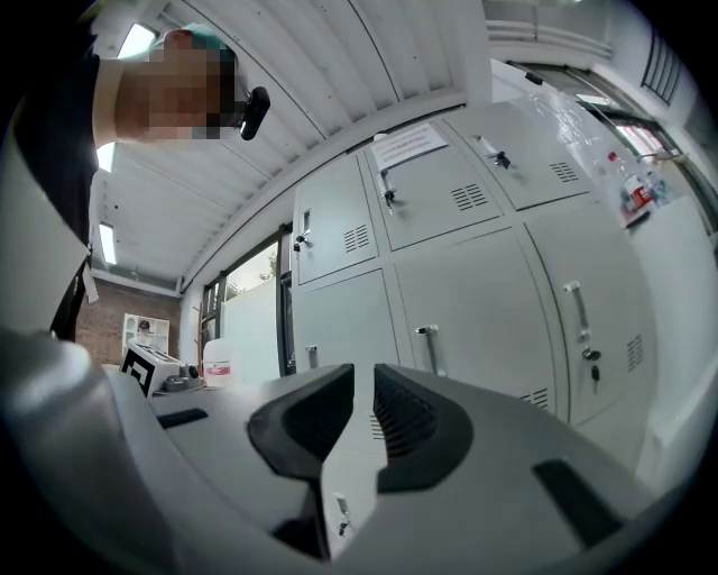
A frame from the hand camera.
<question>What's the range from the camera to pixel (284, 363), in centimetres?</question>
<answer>133.5 centimetres or so.</answer>
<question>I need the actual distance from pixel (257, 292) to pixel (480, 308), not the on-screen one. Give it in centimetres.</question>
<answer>The distance is about 224.3 centimetres.</answer>
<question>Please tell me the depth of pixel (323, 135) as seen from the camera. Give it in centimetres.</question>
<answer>I'd say 124.2 centimetres.</answer>
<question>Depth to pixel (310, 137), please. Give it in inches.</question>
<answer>That's 48.9 inches.</answer>
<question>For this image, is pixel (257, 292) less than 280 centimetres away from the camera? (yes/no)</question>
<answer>Yes.</answer>
